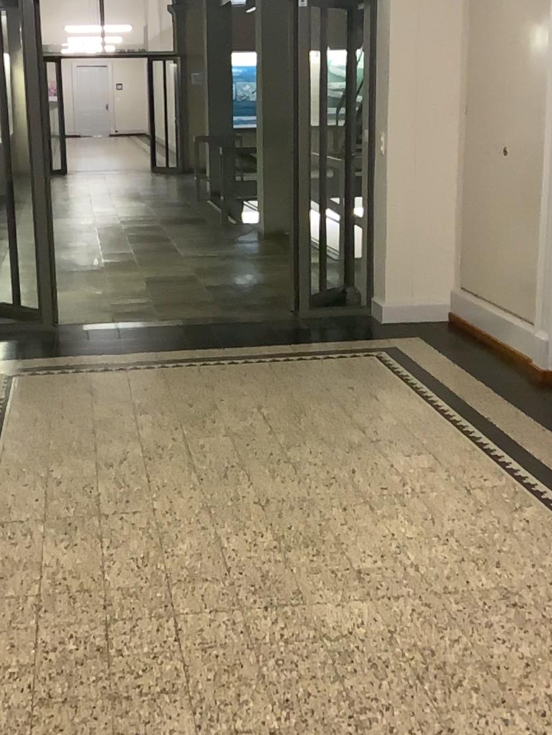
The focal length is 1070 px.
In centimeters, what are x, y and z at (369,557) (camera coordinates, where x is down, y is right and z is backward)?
(62, 30, -357)

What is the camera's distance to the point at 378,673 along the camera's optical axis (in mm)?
2879

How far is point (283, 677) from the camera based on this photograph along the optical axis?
2.85 metres

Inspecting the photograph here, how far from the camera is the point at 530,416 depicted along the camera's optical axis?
505 centimetres

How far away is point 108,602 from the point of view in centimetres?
324

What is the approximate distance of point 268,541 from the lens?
367 cm

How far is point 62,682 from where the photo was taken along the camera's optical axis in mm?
2815

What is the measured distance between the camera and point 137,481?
420 cm

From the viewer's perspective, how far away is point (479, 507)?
13.1 ft

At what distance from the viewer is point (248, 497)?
160 inches
